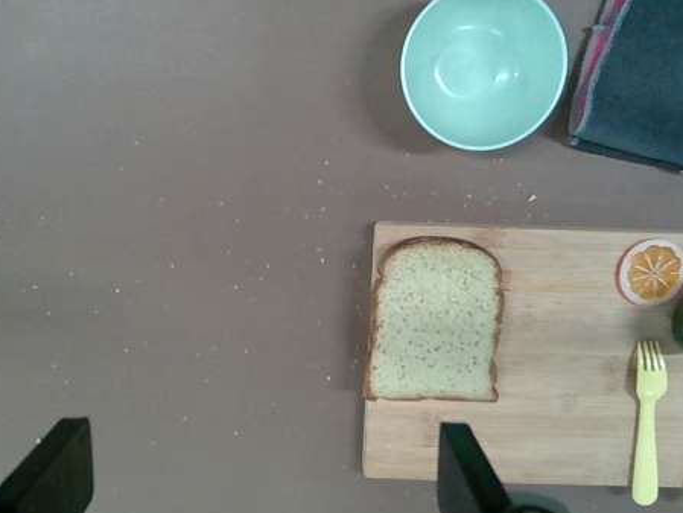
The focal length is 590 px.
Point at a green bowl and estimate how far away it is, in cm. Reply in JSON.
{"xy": [482, 58], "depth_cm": 45.7}
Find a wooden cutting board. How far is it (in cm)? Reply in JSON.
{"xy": [560, 420], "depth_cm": 52.0}
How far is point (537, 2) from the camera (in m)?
0.412
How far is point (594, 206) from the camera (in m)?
0.494
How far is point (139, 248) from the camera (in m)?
0.512
